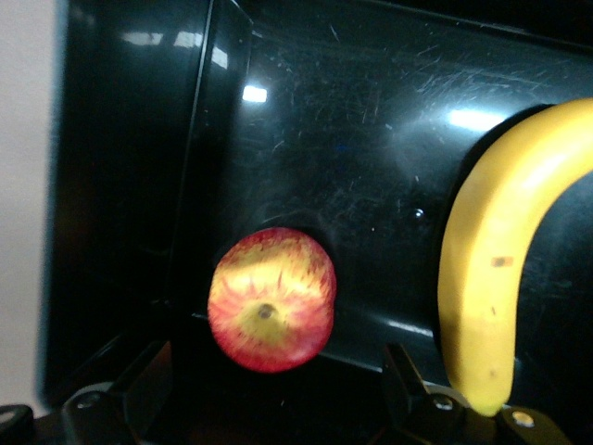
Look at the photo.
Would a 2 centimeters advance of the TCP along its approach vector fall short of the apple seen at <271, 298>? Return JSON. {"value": false}
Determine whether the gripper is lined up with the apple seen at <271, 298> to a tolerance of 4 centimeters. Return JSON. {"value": true}
